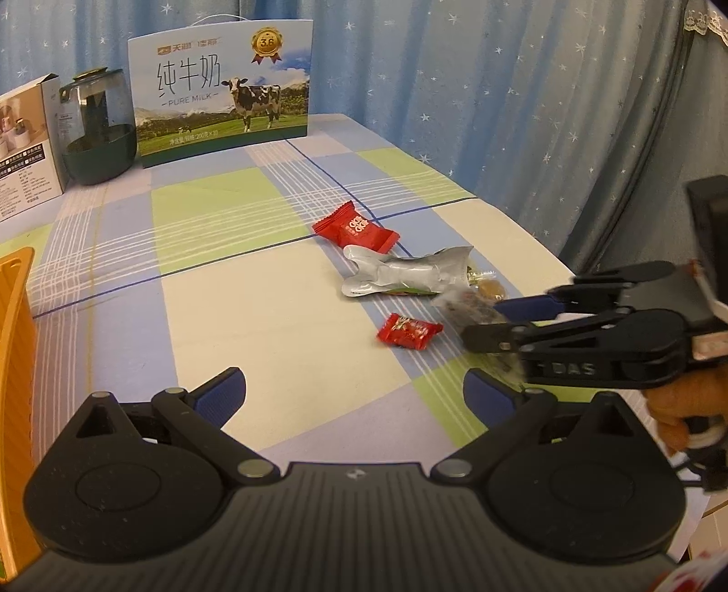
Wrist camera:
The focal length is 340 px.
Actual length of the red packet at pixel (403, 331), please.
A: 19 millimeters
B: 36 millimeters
B
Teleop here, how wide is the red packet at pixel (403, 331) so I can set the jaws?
20 millimeters
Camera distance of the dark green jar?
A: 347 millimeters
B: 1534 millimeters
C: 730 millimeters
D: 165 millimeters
A
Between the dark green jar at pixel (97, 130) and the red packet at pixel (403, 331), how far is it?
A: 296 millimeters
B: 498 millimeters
B
